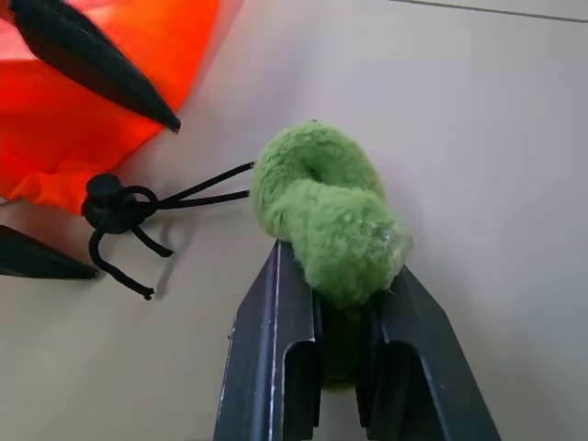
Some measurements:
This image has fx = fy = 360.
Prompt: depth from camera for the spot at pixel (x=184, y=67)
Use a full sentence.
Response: The z-distance from the camera to the spot at pixel (x=184, y=67) is 177 mm.

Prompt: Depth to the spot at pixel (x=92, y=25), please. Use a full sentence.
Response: The spot at pixel (x=92, y=25) is at a depth of 124 mm.

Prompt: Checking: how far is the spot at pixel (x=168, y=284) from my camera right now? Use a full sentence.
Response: Along the camera's viewing axis, the spot at pixel (x=168, y=284) is 117 mm out.

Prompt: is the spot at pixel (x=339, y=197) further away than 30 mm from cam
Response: Yes.

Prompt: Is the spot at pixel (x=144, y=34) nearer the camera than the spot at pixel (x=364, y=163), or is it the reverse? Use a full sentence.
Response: Checking the spot at pixel (x=144, y=34) against the spot at pixel (x=364, y=163), the one with less depth is the spot at pixel (x=364, y=163).

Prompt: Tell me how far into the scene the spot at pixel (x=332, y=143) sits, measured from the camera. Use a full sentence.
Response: The distance from the camera to the spot at pixel (x=332, y=143) is 89 mm.

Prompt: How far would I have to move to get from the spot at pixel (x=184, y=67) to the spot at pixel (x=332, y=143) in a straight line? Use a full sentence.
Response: Taking depth into account, the spot at pixel (x=184, y=67) and the spot at pixel (x=332, y=143) are 122 mm apart.

